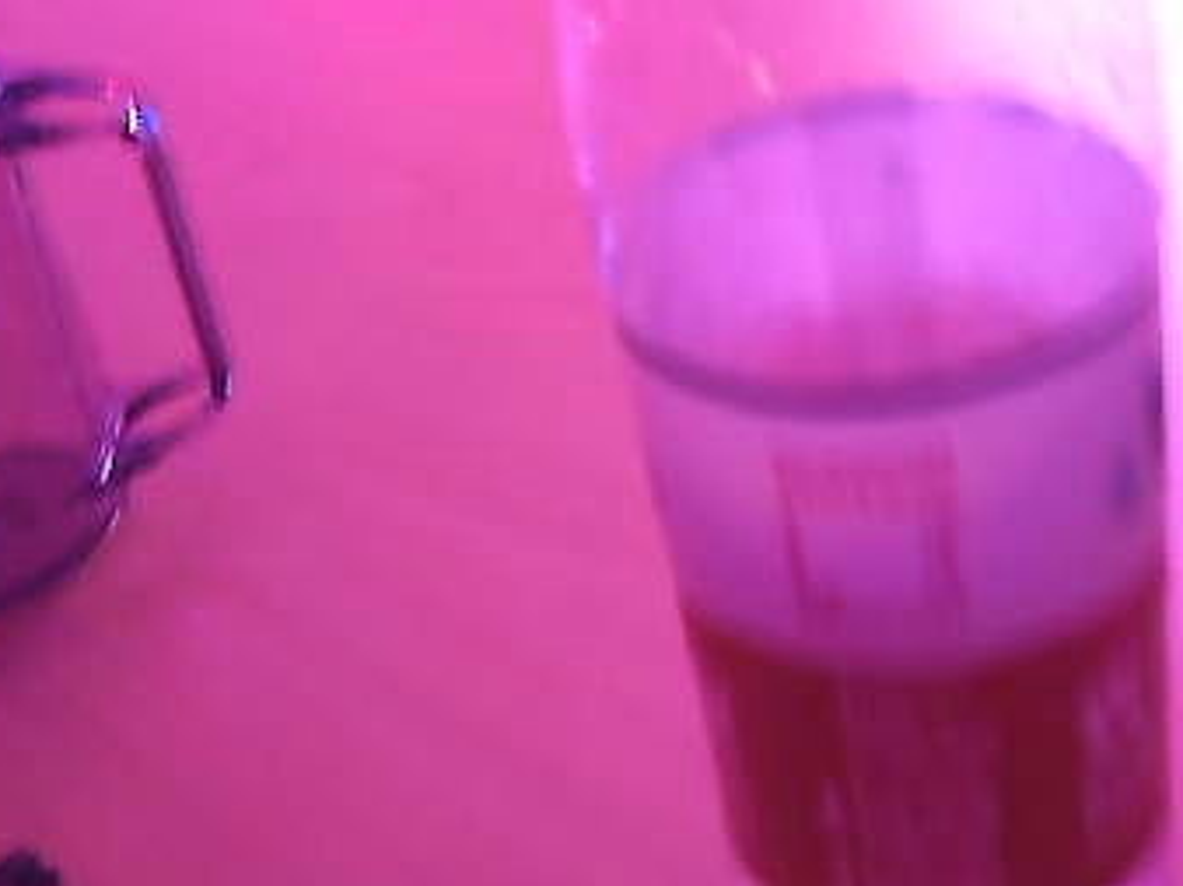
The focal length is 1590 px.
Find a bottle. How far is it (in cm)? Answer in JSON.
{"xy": [855, 47], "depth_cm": 14.6}
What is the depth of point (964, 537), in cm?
16.5
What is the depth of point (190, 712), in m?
0.31
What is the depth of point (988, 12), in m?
0.15
